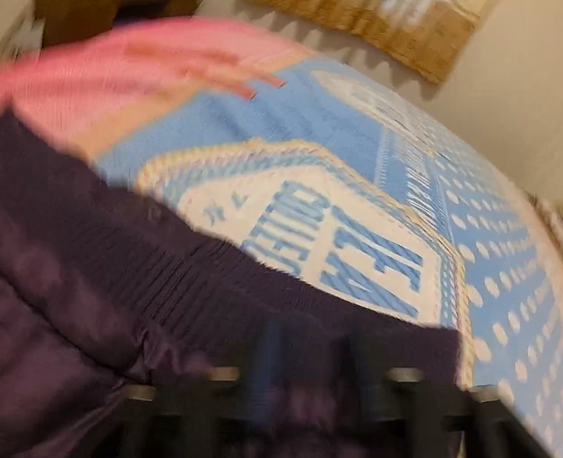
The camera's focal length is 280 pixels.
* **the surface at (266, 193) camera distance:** 251mm
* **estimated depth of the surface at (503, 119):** 1301mm
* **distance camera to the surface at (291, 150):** 317mm
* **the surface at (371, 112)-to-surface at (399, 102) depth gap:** 251mm
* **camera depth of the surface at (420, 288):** 239mm
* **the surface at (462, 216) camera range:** 396mm
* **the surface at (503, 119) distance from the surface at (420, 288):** 1874mm
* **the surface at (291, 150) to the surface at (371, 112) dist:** 365mm
